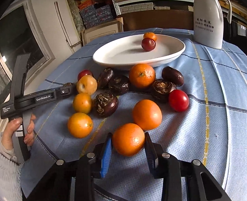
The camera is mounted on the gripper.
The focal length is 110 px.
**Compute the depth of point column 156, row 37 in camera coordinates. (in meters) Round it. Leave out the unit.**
0.31

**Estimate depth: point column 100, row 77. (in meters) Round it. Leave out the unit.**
0.21

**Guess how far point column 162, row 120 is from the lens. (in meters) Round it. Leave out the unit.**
0.14

